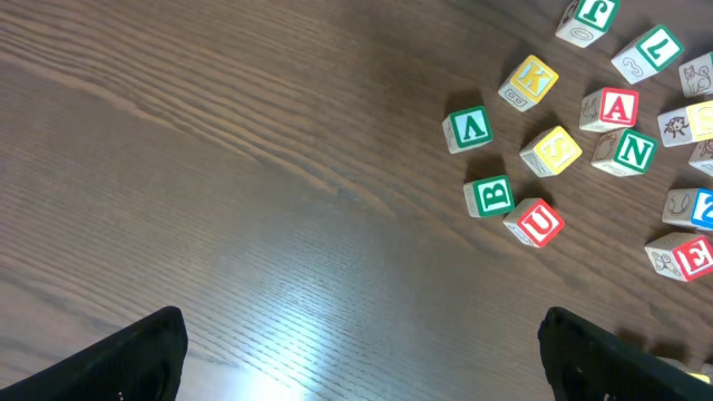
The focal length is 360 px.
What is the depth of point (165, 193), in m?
0.335
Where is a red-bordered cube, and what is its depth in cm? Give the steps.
Location: (533, 222)
Edges: (517, 206), (551, 239)
Size in the image = √((551 − 517)² + (239 − 206)²) = 47 px
Real size ≈ 3.7 cm
Depth = focal length × real size ÷ size in the image = 360 × 3.7 ÷ 47 = 28.3 cm
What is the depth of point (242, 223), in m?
0.332
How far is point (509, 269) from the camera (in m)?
0.325
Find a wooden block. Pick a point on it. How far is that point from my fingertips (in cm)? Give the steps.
Where the fingertips would meet: pixel (355, 329), depth ≈ 9.5 cm
Wooden block: pixel (530, 81), depth ≈ 29.7 cm
Forward = object depth − fingertip depth = 29.7 − 9.5 = 20.2 cm
Right of the fingertips ≈ 14.3 cm
Down from the fingertips ≈ -13.2 cm
Distance = √(forward² + right² + down²) = √(20.2² + 14.3² + (-13.2)²) = 28.0 cm
